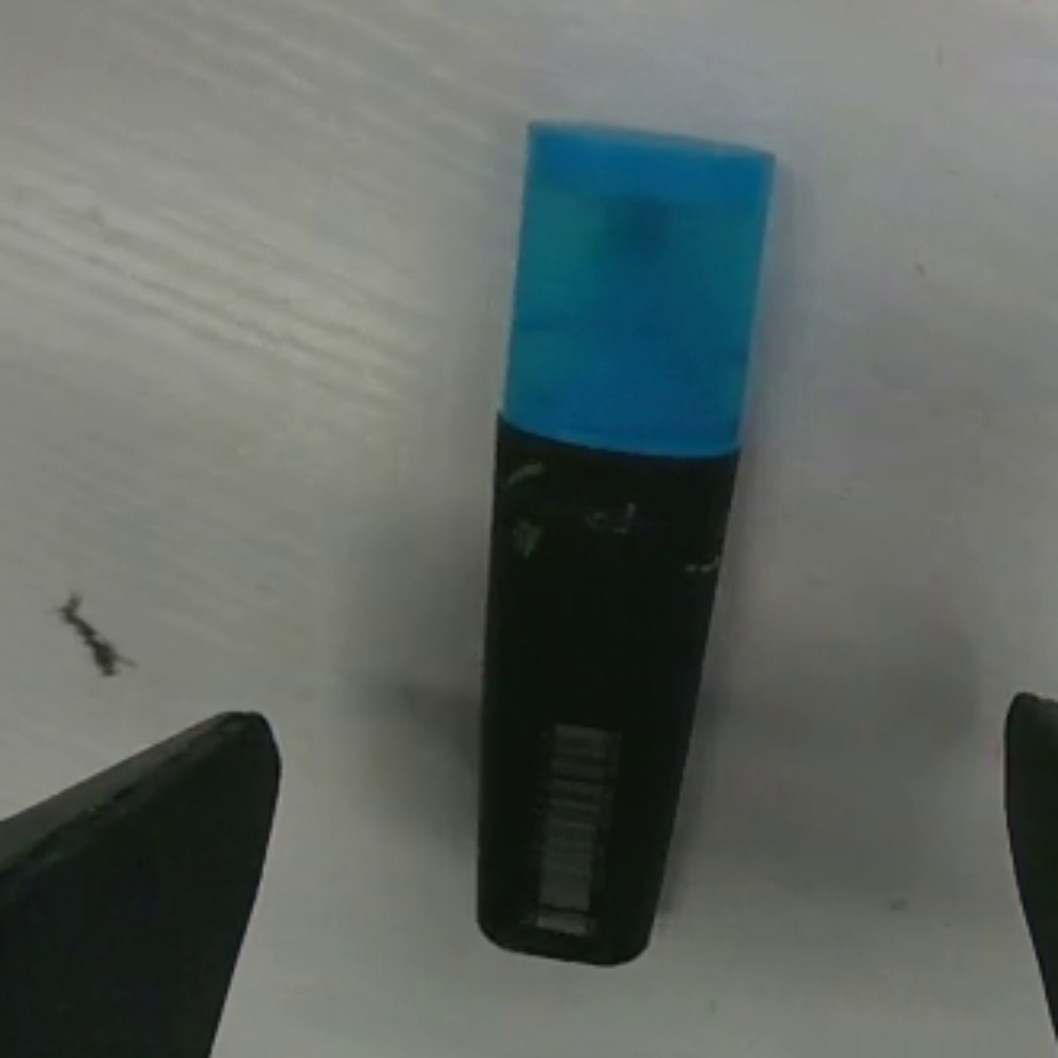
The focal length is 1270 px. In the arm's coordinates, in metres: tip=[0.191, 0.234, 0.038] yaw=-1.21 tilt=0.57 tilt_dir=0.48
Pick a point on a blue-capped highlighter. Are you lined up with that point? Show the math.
Blue-capped highlighter: at (613, 710)
Where the gripper would land: (640, 716)
Gap right in the picture ≈ -0.003 m
Gap up in the picture ≈ 0.001 m
Picture right, in the arm's axes = (cos(yaw), sin(yaw)) = (cos(-1.21), sin(-1.21)) = (0.353, -0.936)
Picture up, in the arm's axes = (-sin(yaw), cos(yaw)) = (0.936, 0.353)
Move = gap right × picture right + gap up × picture up = -0.003 × (0.353, -0.936) + 0.001 × (0.936, 0.353) = (0.000, 0.003) m
New position = tip + move = (0.191, 0.234) + (0.000, 0.003) = (0.191, 0.237) m
Length of the move = √(0.000² + 0.003²) = 0.003 m
Lined up (within 0.02 m)? 0.003 < 0.02, so yes
